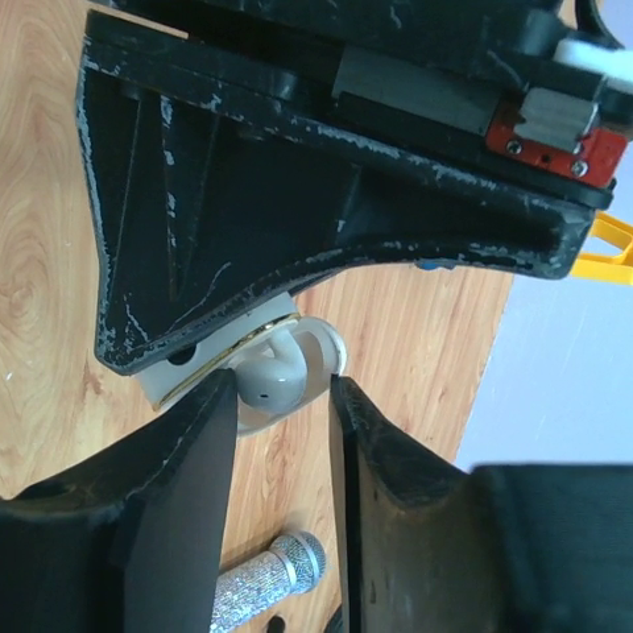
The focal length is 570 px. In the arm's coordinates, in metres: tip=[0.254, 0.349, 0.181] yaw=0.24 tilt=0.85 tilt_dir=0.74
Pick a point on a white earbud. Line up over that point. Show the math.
White earbud: pixel (272, 376)
Spot straight below the gripper: (280, 381)
Offset right in the picture: about -0.004 m
Offset up in the picture: about 0.005 m
Picture right, in the arm's axes = (cos(yaw), sin(yaw)) = (cos(0.24), sin(0.24)) = (0.971, 0.238)
Picture up, in the arm's axes = (-sin(yaw), cos(yaw)) = (-0.238, 0.971)
Move = offset right * picture right + offset up * picture up = -0.004 * (0.971, 0.238) + 0.005 * (-0.238, 0.971) = (-0.005, 0.004) m
New position = tip + move = (0.254, 0.349) + (-0.005, 0.004) = (0.249, 0.353) m
Distance to move = sqrt((-0.005)^2 + 0.004^2) = 0.006 m
Lined up to begin with (within 0.02 m)? 0.006 < 0.02, so yes
